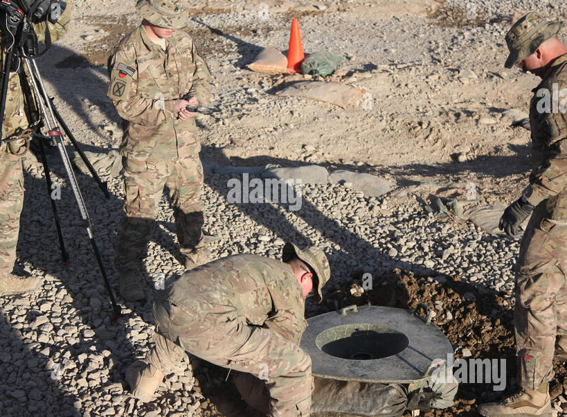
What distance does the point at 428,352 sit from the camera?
4.88 m

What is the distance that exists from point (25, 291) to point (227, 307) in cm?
235

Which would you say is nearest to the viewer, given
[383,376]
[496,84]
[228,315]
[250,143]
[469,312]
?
[228,315]

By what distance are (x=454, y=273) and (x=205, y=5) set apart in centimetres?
824

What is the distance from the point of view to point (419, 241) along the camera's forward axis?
629 cm

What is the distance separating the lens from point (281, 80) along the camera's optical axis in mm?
9745

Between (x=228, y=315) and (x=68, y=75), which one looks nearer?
(x=228, y=315)

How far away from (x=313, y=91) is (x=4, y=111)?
16.5 feet

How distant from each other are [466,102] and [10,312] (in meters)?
6.36

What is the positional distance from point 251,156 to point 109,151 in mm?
1523

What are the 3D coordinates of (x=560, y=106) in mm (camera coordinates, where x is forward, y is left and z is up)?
(4161, -1548, 570)

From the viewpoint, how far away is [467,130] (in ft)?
28.6

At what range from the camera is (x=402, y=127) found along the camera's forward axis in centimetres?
875

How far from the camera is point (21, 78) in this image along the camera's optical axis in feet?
16.5

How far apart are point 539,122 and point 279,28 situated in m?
7.83

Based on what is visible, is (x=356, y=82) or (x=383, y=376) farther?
(x=356, y=82)

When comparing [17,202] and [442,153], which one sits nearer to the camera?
[17,202]

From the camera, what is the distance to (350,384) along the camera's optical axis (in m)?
4.71

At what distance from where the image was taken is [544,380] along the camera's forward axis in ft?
15.0

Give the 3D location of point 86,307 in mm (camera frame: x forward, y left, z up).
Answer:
(5371, 1458, -734)

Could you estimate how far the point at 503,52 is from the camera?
10700mm

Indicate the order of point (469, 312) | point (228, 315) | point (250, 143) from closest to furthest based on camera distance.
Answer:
1. point (228, 315)
2. point (469, 312)
3. point (250, 143)

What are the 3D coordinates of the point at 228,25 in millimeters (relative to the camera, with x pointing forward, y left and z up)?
(11790, 877, 2927)
